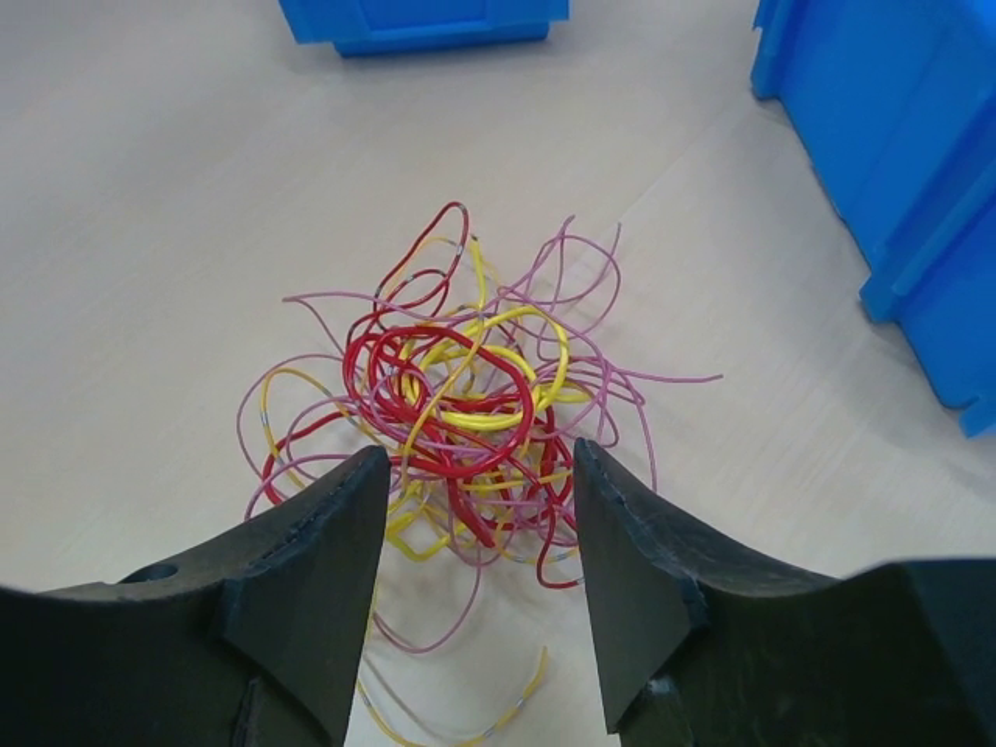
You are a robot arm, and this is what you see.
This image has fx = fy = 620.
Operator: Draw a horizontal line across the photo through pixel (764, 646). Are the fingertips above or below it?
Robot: above
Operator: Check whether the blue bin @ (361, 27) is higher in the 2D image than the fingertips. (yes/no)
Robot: yes
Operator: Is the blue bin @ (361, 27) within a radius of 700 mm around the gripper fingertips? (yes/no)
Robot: yes
